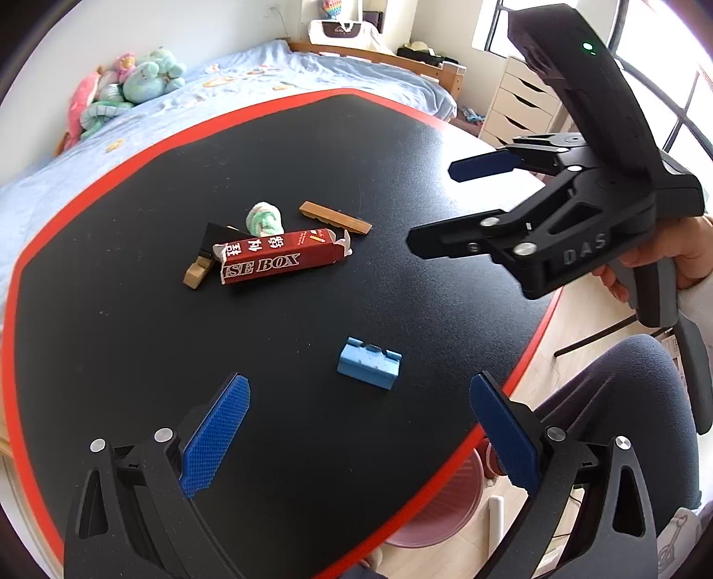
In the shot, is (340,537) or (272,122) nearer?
(340,537)

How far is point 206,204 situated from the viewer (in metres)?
0.214

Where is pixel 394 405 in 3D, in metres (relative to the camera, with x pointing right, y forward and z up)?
(0.019, 0.144, -0.058)

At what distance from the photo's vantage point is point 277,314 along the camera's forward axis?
166 mm

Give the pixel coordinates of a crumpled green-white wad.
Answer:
(263, 218)

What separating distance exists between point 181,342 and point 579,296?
4.150ft

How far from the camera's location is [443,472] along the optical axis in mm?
125

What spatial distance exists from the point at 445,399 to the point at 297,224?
16.6cm

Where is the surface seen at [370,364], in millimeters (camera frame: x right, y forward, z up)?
(6, 142, -33)

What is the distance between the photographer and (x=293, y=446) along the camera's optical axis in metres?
0.127

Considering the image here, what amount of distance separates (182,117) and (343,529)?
84.2cm

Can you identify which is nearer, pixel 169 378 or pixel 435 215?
pixel 169 378

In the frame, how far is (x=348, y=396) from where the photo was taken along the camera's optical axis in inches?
5.71

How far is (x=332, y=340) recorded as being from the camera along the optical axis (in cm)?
16.1

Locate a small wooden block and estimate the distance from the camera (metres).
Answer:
(195, 274), 0.165 metres

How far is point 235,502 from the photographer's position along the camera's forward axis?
10.5 cm

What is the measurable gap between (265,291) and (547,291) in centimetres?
15.9

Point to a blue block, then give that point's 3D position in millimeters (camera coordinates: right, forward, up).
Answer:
(369,363), at (5, 143, -32)

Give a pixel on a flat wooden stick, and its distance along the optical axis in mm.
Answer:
[334,217], 210 mm

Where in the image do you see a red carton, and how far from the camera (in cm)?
(279, 263), 17.1 cm

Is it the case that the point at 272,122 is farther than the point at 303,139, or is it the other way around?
the point at 272,122

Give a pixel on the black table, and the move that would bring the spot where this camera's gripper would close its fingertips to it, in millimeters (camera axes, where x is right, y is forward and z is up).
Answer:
[133, 356], offset (-152, 5, -2)

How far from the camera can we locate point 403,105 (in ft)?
1.334
